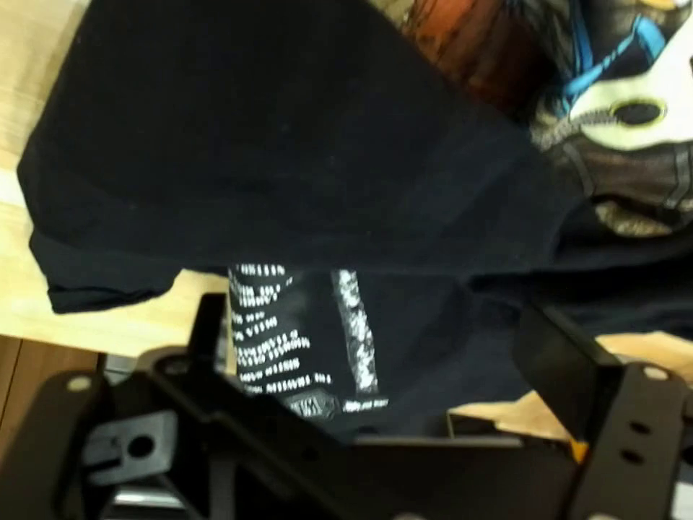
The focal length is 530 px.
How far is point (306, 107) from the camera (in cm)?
16.5
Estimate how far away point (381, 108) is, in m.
0.163
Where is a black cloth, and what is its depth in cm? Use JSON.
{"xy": [256, 136], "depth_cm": 16.9}
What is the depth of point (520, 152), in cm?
18.9
